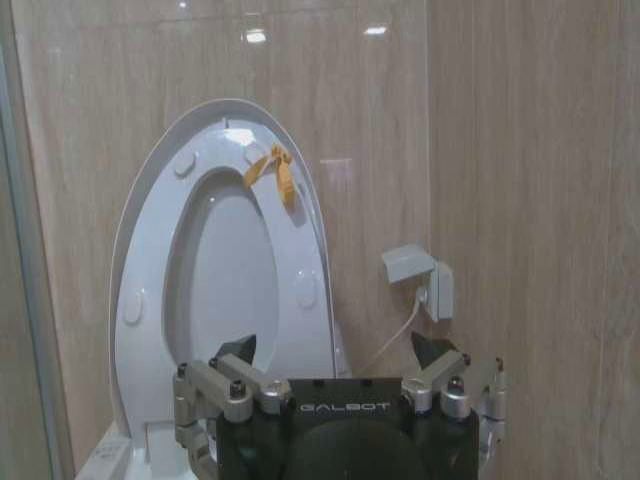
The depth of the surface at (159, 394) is 54.6 cm.
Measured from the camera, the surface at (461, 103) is 69.8 cm away.
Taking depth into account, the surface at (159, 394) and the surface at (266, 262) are 24.7 cm apart.
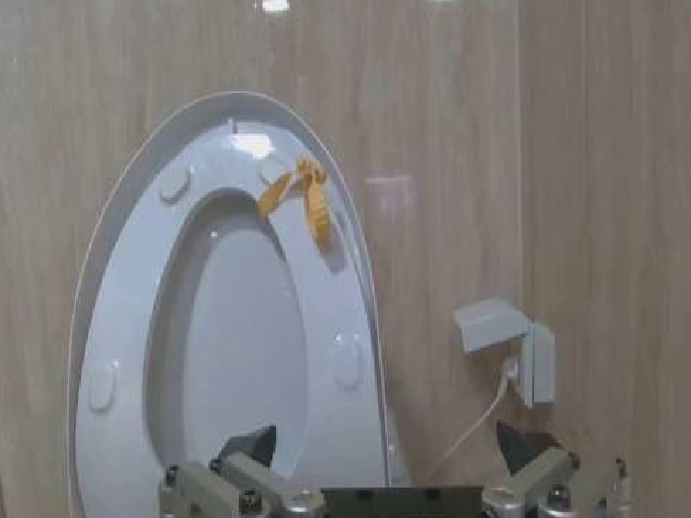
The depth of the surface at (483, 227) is 89.9 cm.
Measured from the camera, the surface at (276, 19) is 88.5 cm away.
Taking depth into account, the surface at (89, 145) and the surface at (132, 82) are 11.9 cm apart.
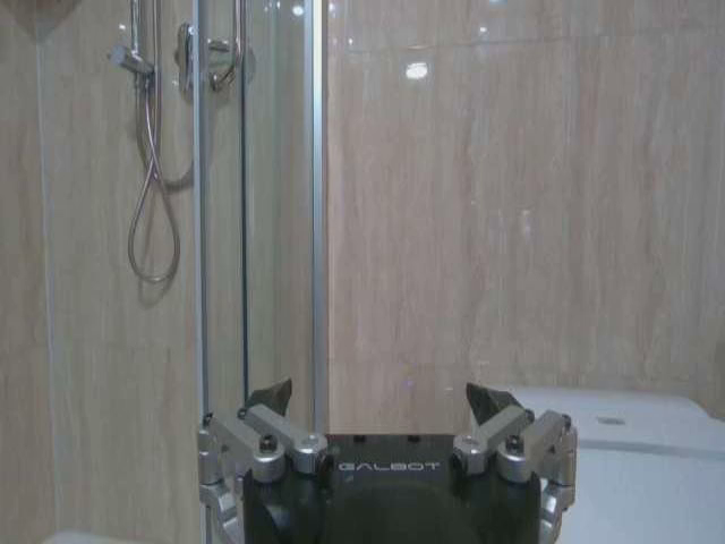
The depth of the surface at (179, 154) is 100.1 cm.
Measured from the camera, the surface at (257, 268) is 68.6 cm away.
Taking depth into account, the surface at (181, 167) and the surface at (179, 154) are 2.6 cm apart.
